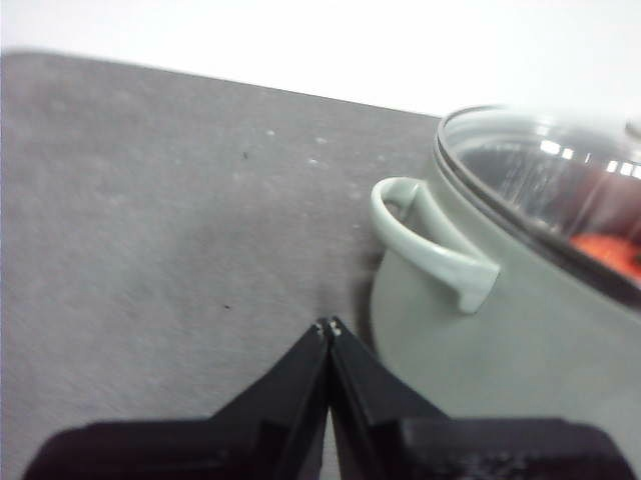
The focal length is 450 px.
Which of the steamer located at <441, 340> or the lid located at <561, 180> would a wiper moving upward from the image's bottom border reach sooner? The steamer.
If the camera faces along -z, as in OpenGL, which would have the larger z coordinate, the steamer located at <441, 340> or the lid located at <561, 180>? The steamer.
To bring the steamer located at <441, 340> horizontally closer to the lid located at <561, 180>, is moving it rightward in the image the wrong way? No.
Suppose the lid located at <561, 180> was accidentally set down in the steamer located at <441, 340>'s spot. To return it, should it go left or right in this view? Right.
